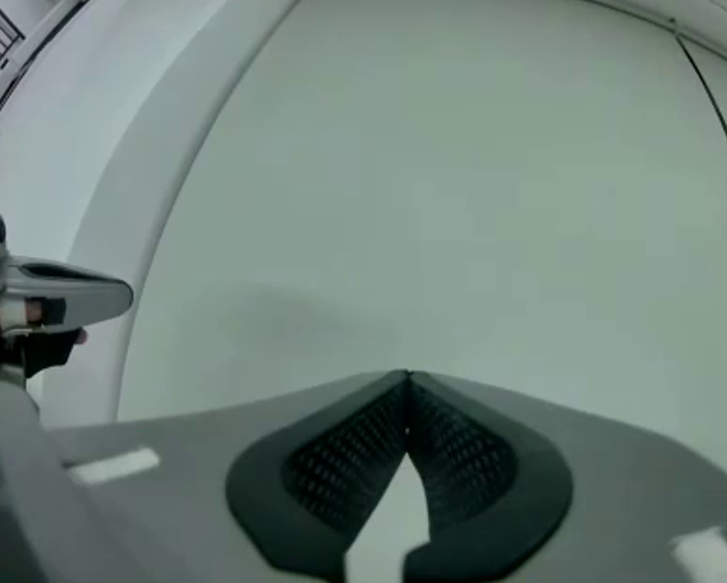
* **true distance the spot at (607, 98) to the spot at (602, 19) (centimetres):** 53.8
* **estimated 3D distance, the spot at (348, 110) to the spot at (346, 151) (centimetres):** 13.3
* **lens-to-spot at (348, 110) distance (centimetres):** 62.7
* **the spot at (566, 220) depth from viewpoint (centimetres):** 49.2
